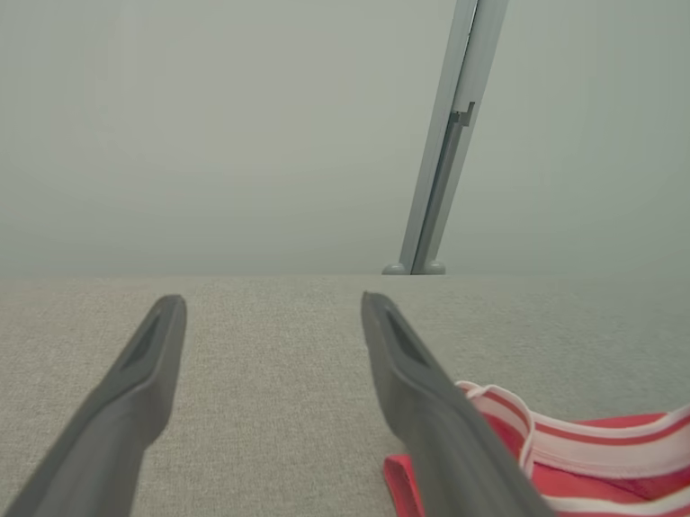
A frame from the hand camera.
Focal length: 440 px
[INFO] the spot at <407, 208> camera distance: 73 centimeters
[INFO] the spot at <156, 358> camera depth: 8 centimeters
[INFO] the spot at <461, 105> to the spot at <494, 474> straight line: 69 centimeters
[INFO] camera proximity the spot at <494, 474> vs the spot at <544, 198>: the spot at <494, 474>
[INFO] closer: the spot at <461, 105> or the spot at <183, 41>: the spot at <183, 41>
[INFO] camera range to the spot at <658, 84>: 75 centimeters
[INFO] Distance (the spot at <658, 84>, the spot at <156, 358>): 90 centimeters
